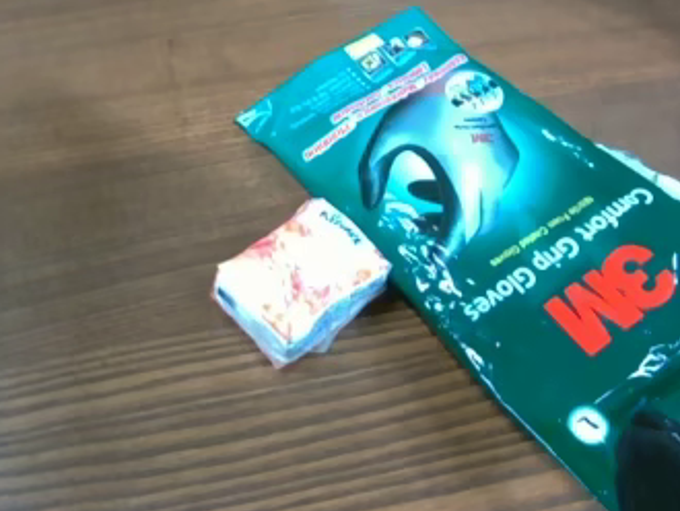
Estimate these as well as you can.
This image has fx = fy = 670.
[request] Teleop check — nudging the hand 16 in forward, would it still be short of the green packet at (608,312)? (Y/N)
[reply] N
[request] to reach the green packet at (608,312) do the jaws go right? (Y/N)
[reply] Y
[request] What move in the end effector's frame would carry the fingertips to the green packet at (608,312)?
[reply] right: 5.8 in, down: 3.8 in, forward: 6.8 in
